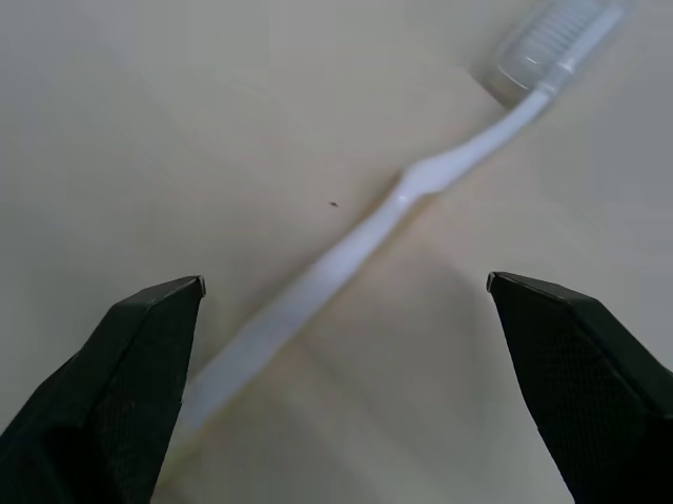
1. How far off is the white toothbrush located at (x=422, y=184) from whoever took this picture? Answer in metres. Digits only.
0.12
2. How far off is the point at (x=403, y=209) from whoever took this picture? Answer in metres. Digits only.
0.11
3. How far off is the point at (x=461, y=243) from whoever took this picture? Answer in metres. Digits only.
0.11
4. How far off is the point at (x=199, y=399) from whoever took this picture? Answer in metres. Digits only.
0.10
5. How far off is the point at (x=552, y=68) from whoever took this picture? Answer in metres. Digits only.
0.13
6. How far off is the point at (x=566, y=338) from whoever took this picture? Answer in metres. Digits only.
0.07
